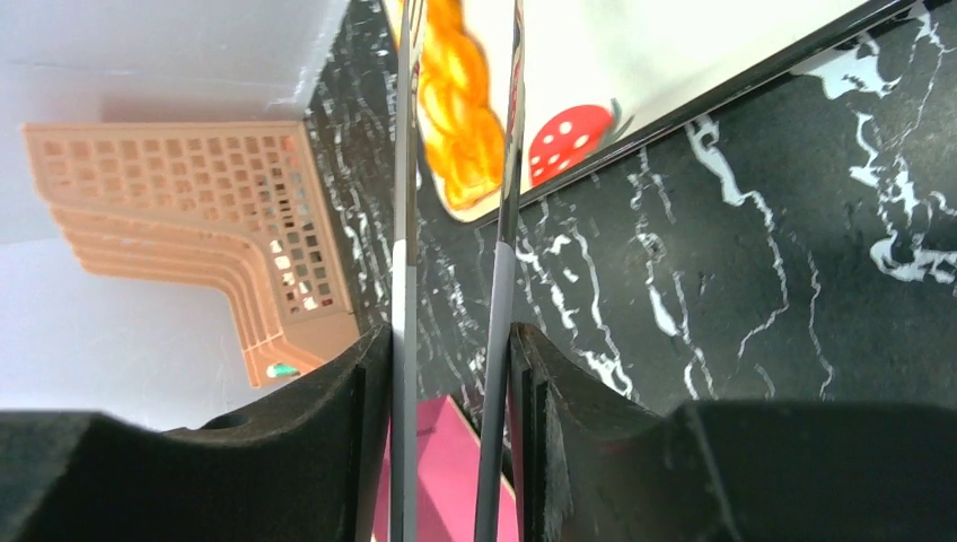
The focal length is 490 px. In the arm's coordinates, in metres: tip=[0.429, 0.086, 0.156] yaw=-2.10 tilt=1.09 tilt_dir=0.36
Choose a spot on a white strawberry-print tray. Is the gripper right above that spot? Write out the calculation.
White strawberry-print tray: pixel (626, 57)
Where the gripper would land: (703, 265)
Error right in the picture ≈ -0.048 m
Error up in the picture ≈ 0.094 m
Picture right, in the arm's axes = (cos(yaw), sin(yaw)) = (cos(-2.10), sin(-2.10)) = (-0.505, -0.863)
Picture up, in the arm's axes = (-sin(yaw), cos(yaw)) = (0.863, -0.505)
Move = error right × picture right + error up × picture up = -0.048 × (-0.505, -0.863) + 0.094 × (0.863, -0.505) = (0.105, -0.006) m
New position = tip + move = (0.429, 0.086) + (0.105, -0.006) = (0.534, 0.080) m
Length of the move = √(0.105² + (-0.006)²) = 0.105 m
Lined up (within 0.02 m)? 0.105 ≥ 0.02, so no
